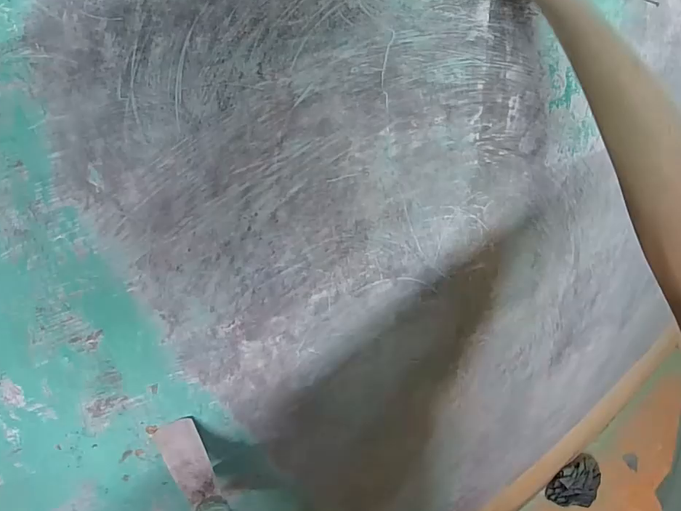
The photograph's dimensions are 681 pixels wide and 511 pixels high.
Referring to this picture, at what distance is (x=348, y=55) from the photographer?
285 millimetres

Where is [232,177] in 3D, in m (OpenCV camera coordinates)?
(-0.073, -0.051, 0.289)

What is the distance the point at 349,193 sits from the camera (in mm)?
344

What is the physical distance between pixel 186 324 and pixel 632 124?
1.116 feet

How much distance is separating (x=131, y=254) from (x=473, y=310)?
0.393 metres

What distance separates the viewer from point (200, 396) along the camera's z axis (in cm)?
36.1

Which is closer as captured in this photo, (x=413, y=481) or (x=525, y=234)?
(x=525, y=234)

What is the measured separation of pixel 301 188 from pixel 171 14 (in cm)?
15.4

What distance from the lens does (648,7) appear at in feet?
1.428

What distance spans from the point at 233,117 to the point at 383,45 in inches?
4.62

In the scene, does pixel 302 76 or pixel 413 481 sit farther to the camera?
pixel 413 481

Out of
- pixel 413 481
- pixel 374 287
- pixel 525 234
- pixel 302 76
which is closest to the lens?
pixel 302 76

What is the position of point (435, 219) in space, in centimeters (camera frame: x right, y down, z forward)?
(8.9, -3.4, 41.3)

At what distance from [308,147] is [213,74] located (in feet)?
0.287

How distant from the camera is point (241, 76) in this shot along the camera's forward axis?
256mm

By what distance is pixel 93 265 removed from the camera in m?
0.262

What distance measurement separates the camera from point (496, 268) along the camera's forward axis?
51.0 cm

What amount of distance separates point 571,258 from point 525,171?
0.799 ft

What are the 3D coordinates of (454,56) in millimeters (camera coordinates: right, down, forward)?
(87, -162, 329)

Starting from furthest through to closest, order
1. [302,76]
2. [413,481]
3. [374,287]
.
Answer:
[413,481] > [374,287] > [302,76]

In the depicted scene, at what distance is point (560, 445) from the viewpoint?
4.044 feet

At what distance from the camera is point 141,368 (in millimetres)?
316
